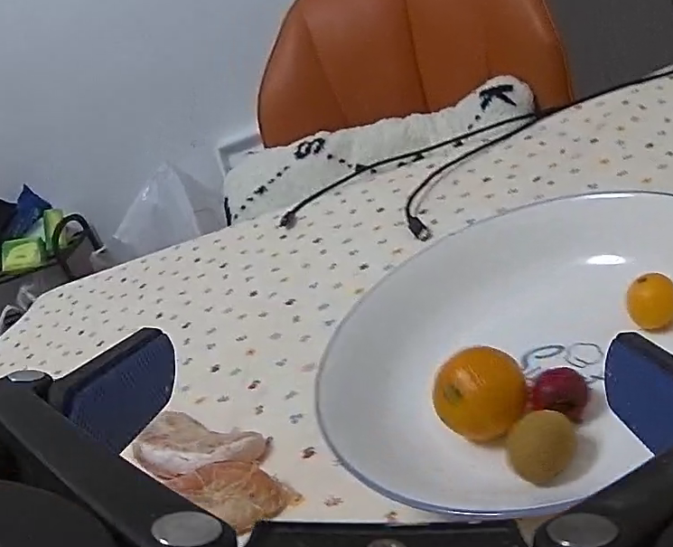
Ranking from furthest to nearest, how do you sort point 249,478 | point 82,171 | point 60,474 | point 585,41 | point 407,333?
point 82,171 → point 585,41 → point 407,333 → point 249,478 → point 60,474

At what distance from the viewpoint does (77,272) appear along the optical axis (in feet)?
6.19

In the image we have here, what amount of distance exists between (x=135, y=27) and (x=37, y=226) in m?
0.67

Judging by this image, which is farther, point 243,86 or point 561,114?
point 243,86

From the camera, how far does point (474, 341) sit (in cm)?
33.4

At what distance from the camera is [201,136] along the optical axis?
1862 millimetres

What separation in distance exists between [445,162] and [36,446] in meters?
0.53

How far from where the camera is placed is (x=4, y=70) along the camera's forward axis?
1.80 m

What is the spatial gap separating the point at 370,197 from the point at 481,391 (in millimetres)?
325

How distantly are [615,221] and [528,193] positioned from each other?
0.449 ft

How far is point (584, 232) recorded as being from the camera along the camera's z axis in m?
0.34

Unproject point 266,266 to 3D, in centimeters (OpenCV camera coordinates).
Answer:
(-5.5, -0.5, 53.2)

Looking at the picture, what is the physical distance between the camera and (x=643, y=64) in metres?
1.65

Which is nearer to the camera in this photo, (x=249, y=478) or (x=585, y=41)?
(x=249, y=478)

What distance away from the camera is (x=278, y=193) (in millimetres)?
917

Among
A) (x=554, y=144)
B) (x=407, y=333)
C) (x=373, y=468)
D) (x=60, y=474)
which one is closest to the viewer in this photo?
(x=60, y=474)

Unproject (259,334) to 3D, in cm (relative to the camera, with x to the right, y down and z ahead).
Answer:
(-5.0, 4.0, 44.1)

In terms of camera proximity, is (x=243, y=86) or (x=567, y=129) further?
(x=243, y=86)

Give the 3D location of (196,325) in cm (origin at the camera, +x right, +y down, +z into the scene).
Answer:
(-10.3, 3.9, 49.0)

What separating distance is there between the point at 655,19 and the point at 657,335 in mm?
1647

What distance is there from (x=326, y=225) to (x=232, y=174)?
47.0cm

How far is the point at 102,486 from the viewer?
0.223 feet

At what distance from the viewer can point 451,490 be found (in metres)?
0.25
